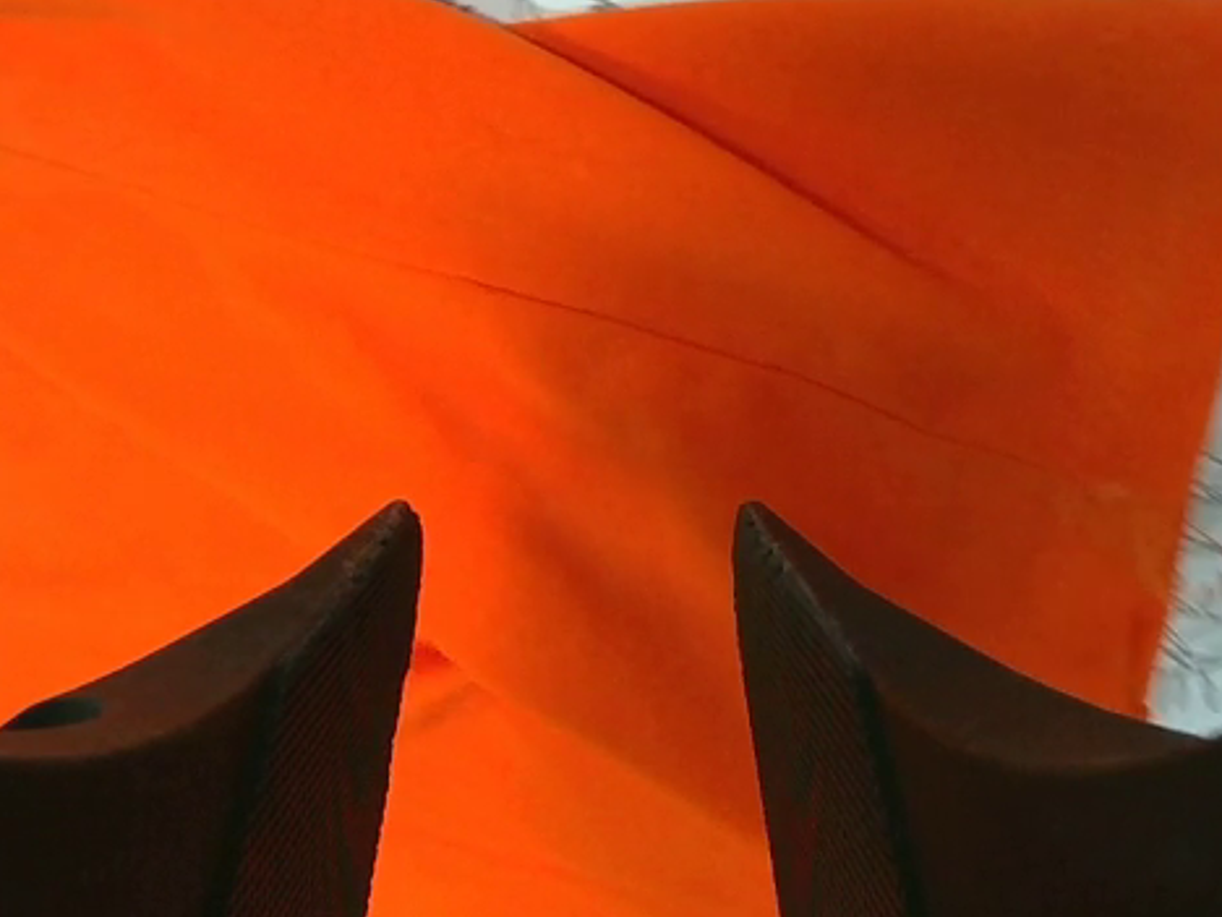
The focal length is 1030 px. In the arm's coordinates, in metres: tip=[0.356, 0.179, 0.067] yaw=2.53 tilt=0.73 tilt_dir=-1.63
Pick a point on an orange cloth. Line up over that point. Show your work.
Orange cloth: pixel (533, 223)
Spot straight below the gripper: (672, 444)
Offset right in the image ≈ -0.026 m
Offset up in the image ≈ 0.038 m
Image right, in the arm's axes = (cos(yaw), sin(yaw)) = (cos(2.53), sin(2.53)) = (-0.819, 0.574)
Image up, in the arm's axes = (-sin(yaw), cos(yaw)) = (-0.574, -0.819)
Move = offset right × image right + offset up × image up = -0.026 × (-0.819, 0.574) + 0.038 × (-0.574, -0.819) = (-0.001, -0.046) m
Goal = tip + move = (0.356, 0.179) + (-0.001, -0.046) = (0.355, 0.133) m
Length of the move = √((-0.001)² + (-0.046)²) = 0.046 m
Lined up already (within 0.02 m)? 0.046 ≥ 0.02, so no
